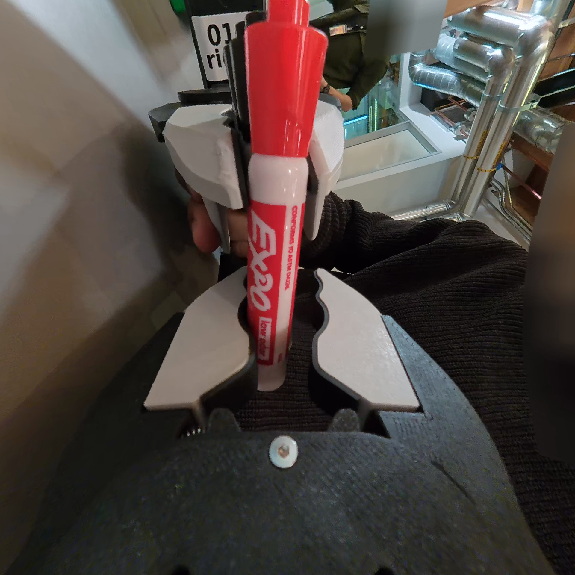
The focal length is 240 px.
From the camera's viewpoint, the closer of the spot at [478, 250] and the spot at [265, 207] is the spot at [265, 207].
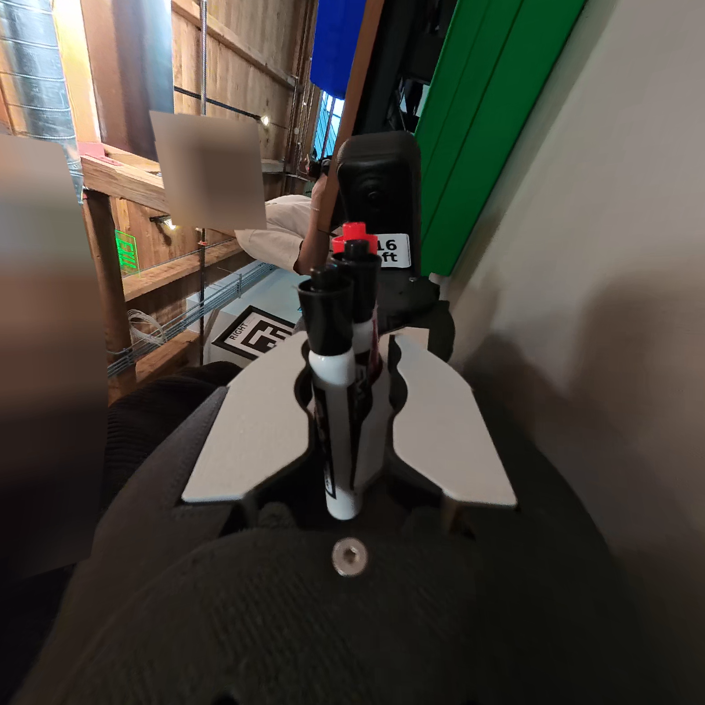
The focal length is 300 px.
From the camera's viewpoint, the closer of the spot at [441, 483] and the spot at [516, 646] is the spot at [516, 646].
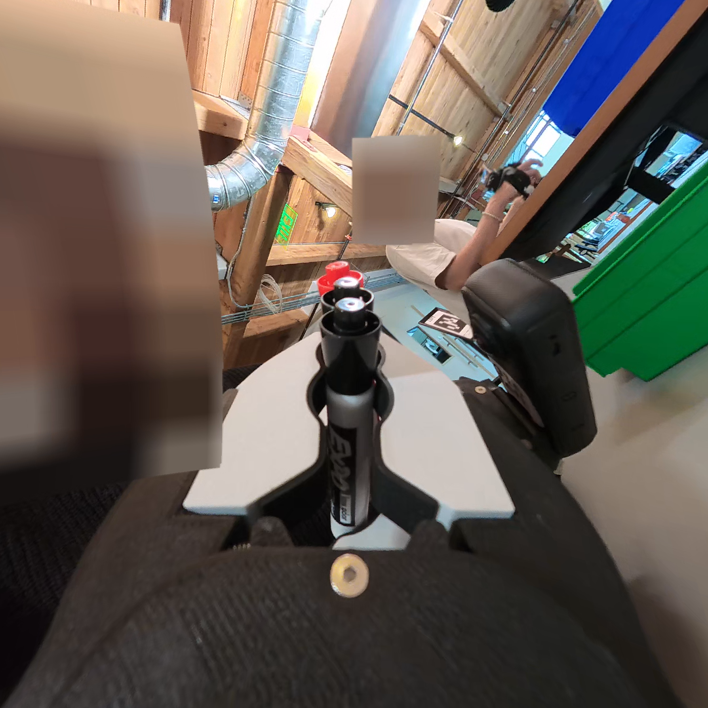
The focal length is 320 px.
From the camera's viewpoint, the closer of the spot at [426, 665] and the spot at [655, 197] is the spot at [426, 665].
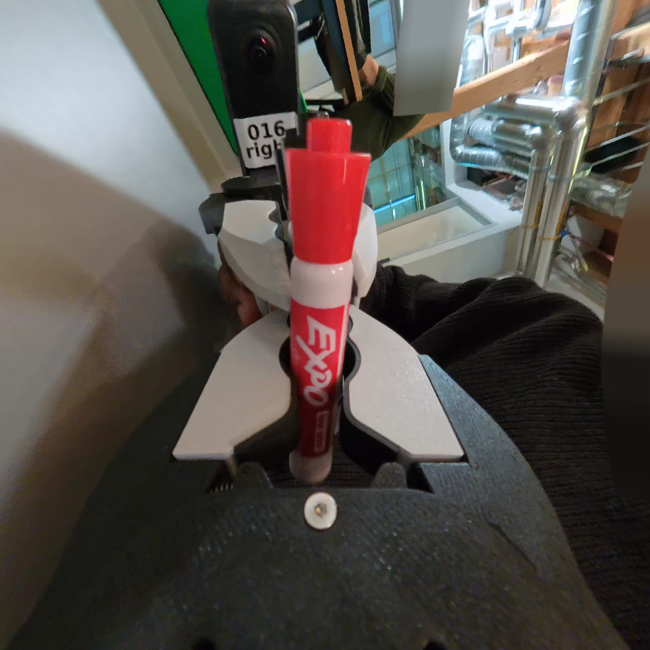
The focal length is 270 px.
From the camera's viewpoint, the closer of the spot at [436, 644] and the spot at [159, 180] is the spot at [436, 644].
